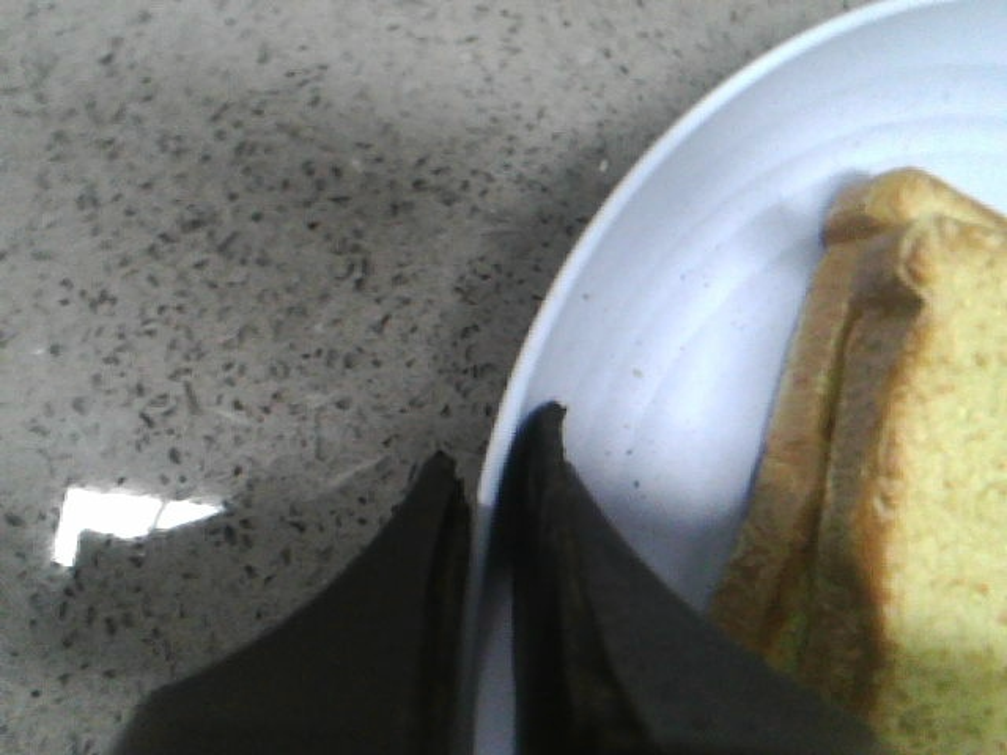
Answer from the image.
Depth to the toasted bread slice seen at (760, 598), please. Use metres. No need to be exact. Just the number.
0.15

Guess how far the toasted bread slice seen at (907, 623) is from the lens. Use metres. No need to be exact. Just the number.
0.13

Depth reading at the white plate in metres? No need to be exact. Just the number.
0.15

